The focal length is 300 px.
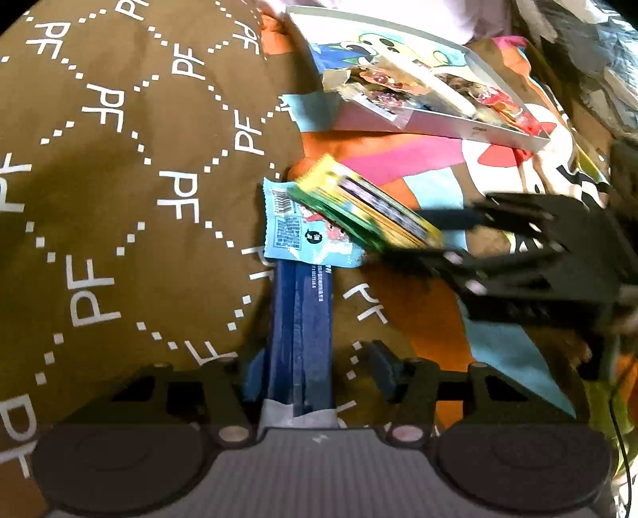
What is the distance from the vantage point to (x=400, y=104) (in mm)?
214

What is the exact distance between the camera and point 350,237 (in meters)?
0.181

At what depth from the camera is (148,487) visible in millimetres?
38

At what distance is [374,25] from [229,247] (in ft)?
1.411

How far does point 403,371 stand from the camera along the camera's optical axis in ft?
0.333

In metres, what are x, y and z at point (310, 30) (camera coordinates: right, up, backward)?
(-0.014, 0.334, -0.297)

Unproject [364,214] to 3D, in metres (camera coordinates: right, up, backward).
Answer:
(0.027, 0.039, -0.184)

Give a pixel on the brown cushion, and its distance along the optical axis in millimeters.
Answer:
(120,179), 120 millimeters

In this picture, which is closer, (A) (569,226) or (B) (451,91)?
(A) (569,226)

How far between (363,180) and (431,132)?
12.9cm

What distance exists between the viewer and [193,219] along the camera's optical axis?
15.7 centimetres

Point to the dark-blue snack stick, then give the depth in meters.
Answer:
[301, 331], 0.146 meters

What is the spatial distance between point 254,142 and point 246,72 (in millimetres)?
64

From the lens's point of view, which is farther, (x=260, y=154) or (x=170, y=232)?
(x=260, y=154)

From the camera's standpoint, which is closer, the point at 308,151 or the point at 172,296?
the point at 172,296

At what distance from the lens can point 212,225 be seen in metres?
0.165

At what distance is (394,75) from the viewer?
0.830 feet

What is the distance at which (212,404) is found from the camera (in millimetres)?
71

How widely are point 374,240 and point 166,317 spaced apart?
128 mm
